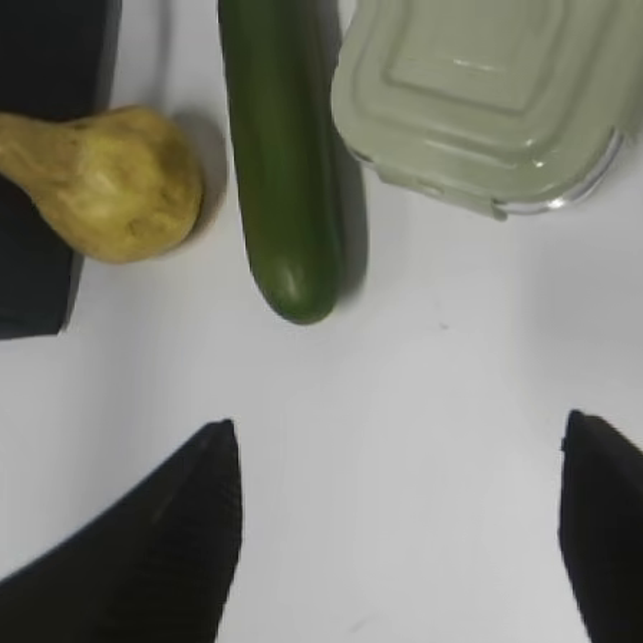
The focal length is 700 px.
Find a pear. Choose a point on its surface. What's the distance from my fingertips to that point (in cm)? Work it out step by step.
Where the fingertips would meet: at (398, 466), depth ≈ 12.1 cm
Pear: at (112, 178), depth ≈ 29.0 cm
Forward = object depth - fingertip depth = 29.0 - 12.1 = 16.9 cm
Right of the fingertips ≈ -11.9 cm
Down from the fingertips ≈ -8.3 cm
Total distance = sqrt(forward^2 + right^2 + down^2) = sqrt(16.9^2 + (-11.9)^2 + (-8.3)^2) = 22.3 cm
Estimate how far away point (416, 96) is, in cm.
22.5
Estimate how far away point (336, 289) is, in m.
0.271
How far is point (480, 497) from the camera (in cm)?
26.3
